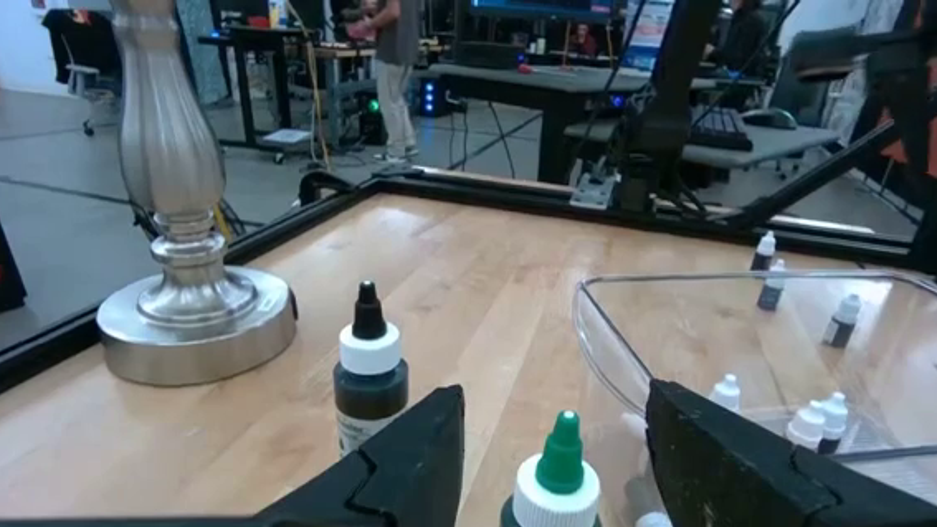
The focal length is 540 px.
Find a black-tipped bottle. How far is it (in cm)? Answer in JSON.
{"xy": [370, 372], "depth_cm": 23.8}
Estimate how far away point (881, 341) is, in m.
0.48
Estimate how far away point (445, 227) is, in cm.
64.5
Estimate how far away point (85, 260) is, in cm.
218.3
